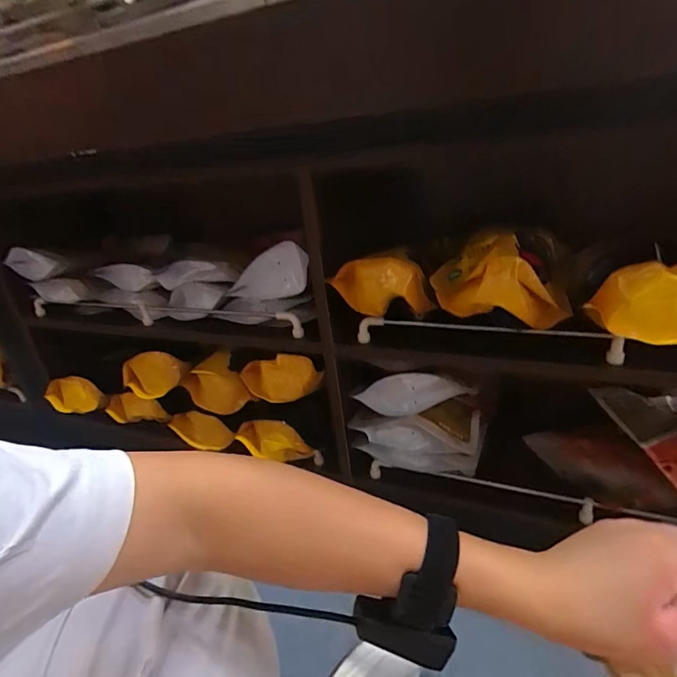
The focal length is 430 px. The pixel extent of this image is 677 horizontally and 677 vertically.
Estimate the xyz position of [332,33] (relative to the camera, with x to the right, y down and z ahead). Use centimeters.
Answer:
(-0.6, -28.9, 40.4)

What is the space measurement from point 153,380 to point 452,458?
18.19 inches

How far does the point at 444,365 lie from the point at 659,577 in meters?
0.273

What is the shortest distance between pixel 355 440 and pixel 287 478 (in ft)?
0.989

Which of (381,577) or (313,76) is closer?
(381,577)

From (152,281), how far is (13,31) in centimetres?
33.1

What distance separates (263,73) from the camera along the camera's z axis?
49.6cm

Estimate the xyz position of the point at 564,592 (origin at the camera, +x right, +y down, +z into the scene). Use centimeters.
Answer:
(14.0, 15.8, 26.5)

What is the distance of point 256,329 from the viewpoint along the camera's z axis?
58.8 centimetres

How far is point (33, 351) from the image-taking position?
0.821 meters

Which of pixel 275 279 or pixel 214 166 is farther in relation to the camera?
pixel 275 279

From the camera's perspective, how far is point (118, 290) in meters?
0.680

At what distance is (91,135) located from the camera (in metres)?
0.492

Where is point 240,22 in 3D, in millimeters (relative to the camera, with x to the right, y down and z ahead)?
(-81, -263, 355)

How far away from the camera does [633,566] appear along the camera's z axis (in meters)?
0.262

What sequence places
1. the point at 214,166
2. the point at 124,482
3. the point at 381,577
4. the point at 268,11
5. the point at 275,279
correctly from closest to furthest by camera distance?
the point at 124,482 → the point at 381,577 → the point at 268,11 → the point at 214,166 → the point at 275,279

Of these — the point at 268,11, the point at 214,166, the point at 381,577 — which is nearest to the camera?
the point at 381,577

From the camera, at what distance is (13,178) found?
0.636 meters

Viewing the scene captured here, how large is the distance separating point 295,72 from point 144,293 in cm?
39.2

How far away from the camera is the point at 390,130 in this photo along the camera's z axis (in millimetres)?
382

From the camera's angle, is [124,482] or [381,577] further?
[381,577]

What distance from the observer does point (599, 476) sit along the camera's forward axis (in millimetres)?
535

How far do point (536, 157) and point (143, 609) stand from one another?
2.009ft
